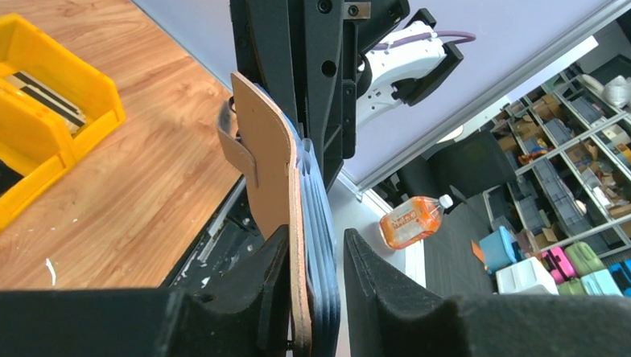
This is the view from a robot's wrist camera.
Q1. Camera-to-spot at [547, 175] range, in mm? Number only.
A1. 4381

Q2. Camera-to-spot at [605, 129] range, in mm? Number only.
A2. 4238

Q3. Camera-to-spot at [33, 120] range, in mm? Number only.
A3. 412

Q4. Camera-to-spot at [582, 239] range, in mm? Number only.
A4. 3667

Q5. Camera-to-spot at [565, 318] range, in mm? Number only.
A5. 32

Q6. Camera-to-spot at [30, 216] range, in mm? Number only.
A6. 419

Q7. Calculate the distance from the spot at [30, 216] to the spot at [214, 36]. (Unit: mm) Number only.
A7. 596

